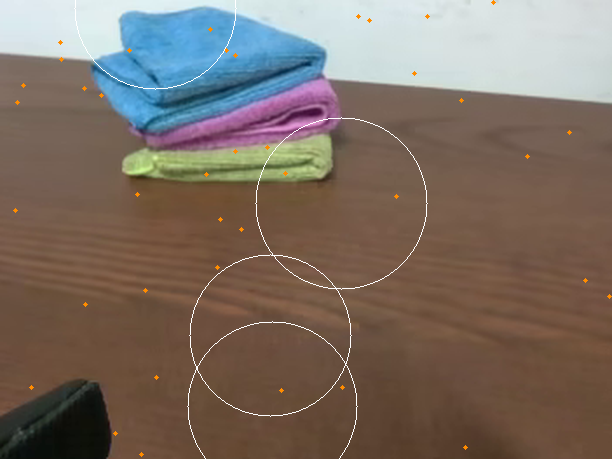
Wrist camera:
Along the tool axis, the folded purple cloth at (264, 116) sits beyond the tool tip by 13.8 in.
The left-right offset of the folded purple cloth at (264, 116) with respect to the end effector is 3.0 in left.
